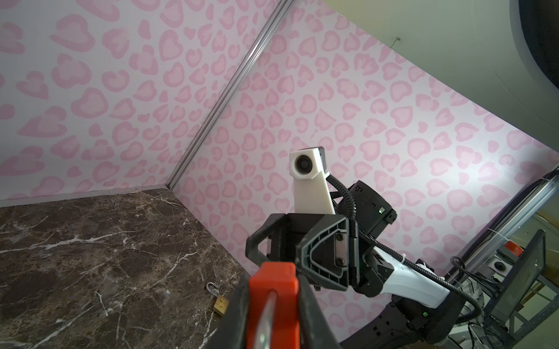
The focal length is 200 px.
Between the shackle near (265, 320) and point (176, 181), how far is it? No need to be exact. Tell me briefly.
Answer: Approximately 36 inches.
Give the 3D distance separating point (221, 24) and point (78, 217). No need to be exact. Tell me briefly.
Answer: 26 inches
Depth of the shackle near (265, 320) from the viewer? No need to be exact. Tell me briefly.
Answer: Somewhere near 3 inches.
